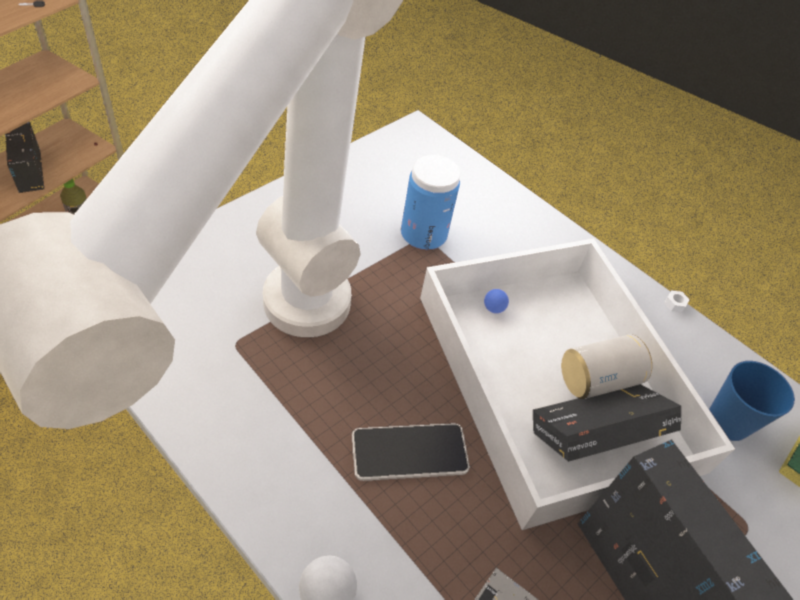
farther target (the ball at <328, 580>, the phone at <409, 452>): phone
more distant: the can at <606, 366> or the nut at <679, 303>: nut
less depth (the spot at pixel <394, 37> vs the spot at pixel <537, 316>): spot at pixel <537, 316>
the spot at pixel <310, 574> distance from viewpoint (cm): 77
viewer distance to the spot at pixel <189, 147> (cm): 52
the spot at pixel <594, 279> distance to camera (cm): 116
the spot at pixel <632, 538> distance from lens (cm): 80
